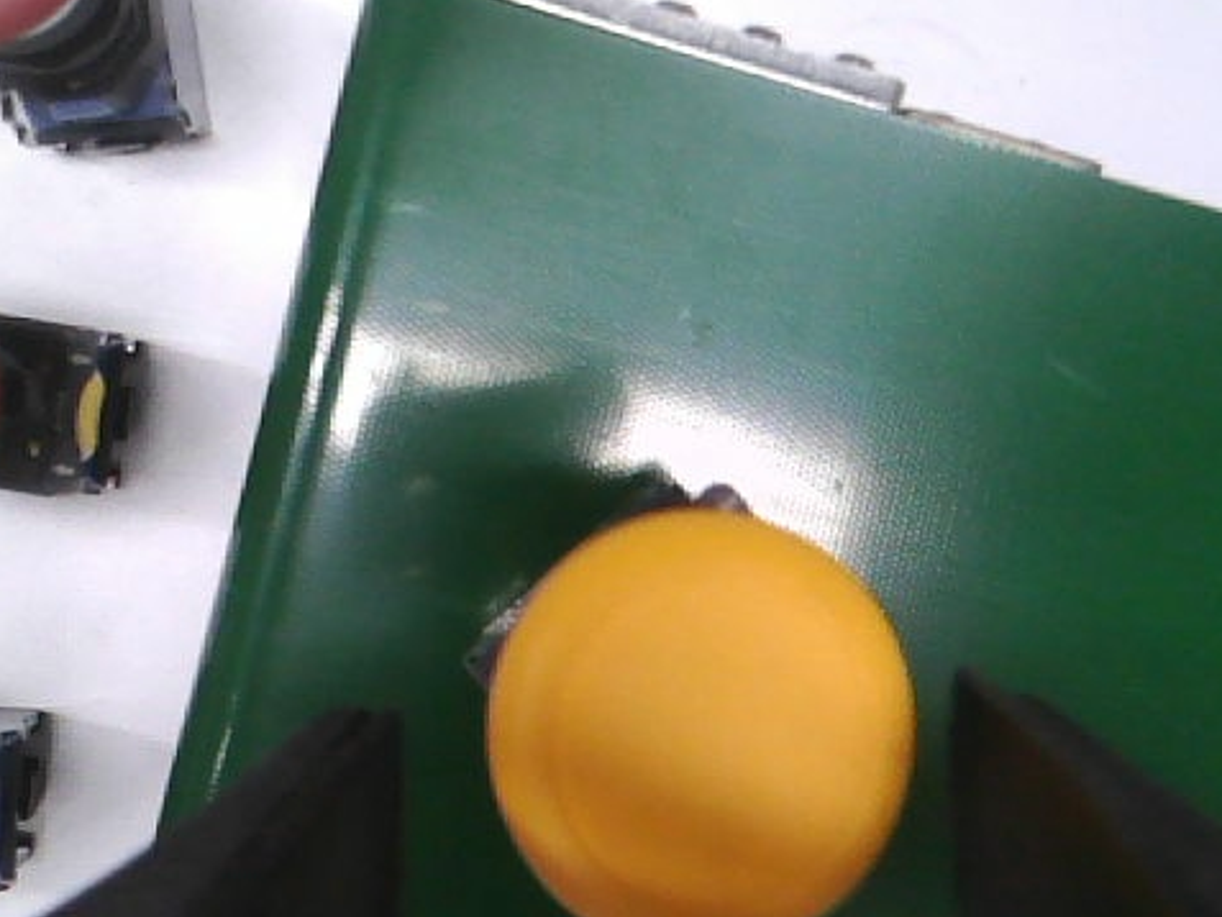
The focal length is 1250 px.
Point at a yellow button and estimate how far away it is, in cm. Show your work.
Location: (703, 703)
Endpoints: (511, 640), (889, 829)
Span in the image = √((889 − 511)² + (829 − 640)²) = 423 px
True span ≈ 4.1 cm
Depth = focal length × true span / span in the image = 1250 × 4.1 / 423 = 12.1 cm
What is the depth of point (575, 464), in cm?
18.4
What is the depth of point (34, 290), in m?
0.239
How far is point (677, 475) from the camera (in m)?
0.186
